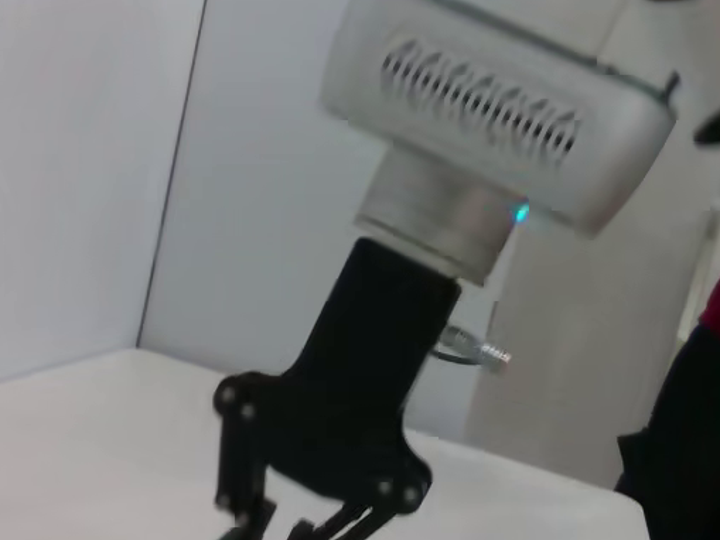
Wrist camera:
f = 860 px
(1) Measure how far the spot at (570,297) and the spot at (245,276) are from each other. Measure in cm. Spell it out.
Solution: ninety-nine centimetres
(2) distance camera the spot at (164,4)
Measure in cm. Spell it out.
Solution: eighty-seven centimetres
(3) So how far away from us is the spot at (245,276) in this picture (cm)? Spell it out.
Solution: ninety-five centimetres
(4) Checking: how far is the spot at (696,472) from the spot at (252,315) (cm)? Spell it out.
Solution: fifty-four centimetres
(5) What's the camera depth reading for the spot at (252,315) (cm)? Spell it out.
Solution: ninety-five centimetres
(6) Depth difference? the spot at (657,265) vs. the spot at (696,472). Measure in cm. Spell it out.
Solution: seventy-five centimetres
